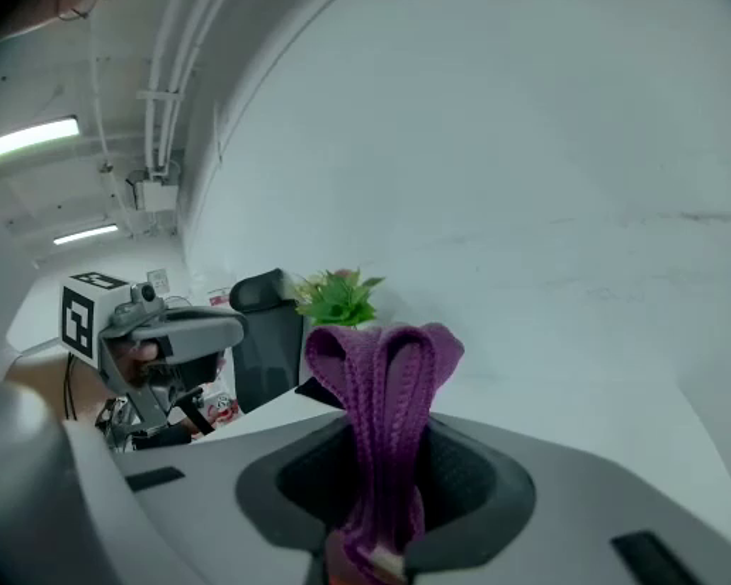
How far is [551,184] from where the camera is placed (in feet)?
0.882

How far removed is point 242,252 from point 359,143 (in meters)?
1.043

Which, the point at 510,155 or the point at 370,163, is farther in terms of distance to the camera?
the point at 370,163

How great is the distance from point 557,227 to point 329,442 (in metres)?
0.439

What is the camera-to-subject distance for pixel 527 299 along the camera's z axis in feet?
1.108

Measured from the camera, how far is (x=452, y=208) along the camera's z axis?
0.408m

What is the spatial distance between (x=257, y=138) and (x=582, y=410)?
1.513 meters

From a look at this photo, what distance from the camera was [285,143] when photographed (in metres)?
0.763

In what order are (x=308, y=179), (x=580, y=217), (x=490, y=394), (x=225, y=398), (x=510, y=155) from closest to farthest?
(x=580, y=217)
(x=510, y=155)
(x=490, y=394)
(x=308, y=179)
(x=225, y=398)

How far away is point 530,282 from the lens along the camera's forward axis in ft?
1.079

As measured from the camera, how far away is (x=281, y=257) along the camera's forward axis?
3.044 feet

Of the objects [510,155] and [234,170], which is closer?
[510,155]

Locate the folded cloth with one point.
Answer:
[380,407]

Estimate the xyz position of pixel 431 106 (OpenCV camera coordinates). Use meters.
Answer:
(0.132, -0.417, 0.379)

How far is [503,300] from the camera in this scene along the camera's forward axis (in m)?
0.371

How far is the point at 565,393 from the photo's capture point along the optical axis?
0.893 feet

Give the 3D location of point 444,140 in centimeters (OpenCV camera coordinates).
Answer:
(15.7, -32.6, 38.3)

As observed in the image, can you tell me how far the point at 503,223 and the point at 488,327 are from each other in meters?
0.218
